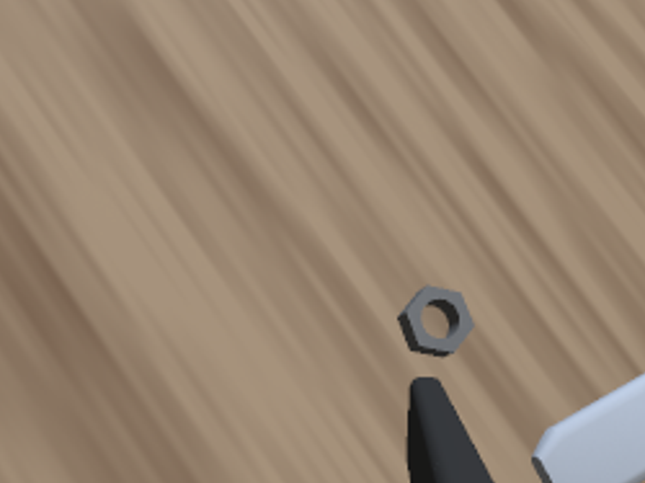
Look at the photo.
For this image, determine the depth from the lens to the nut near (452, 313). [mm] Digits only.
201
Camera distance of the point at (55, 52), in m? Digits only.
0.20
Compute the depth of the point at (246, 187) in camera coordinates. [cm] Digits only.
20
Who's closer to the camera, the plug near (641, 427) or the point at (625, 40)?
plug near (641, 427)
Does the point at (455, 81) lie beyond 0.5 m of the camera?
no
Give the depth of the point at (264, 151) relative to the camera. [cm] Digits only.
21
